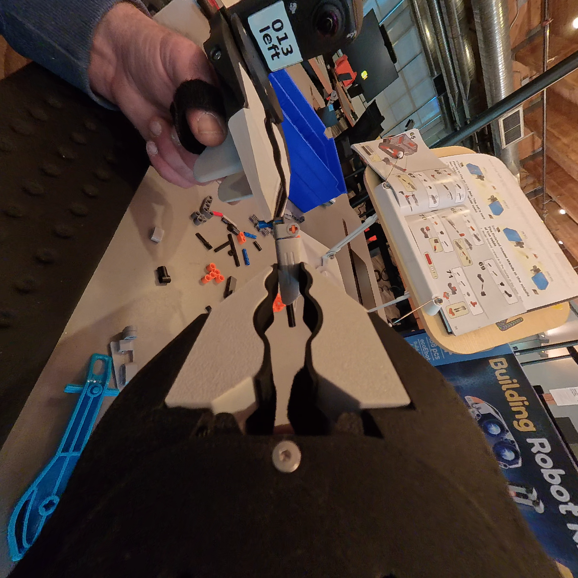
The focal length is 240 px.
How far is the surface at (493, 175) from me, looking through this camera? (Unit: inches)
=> The depth is 17 in.
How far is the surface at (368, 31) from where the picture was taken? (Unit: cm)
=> 428 cm or so.
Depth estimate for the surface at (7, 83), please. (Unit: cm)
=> That's 17 cm.
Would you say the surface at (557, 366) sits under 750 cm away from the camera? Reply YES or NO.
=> YES
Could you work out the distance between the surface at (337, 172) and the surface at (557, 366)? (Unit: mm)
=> 6586 mm or so.
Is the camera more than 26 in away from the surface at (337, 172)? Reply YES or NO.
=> NO
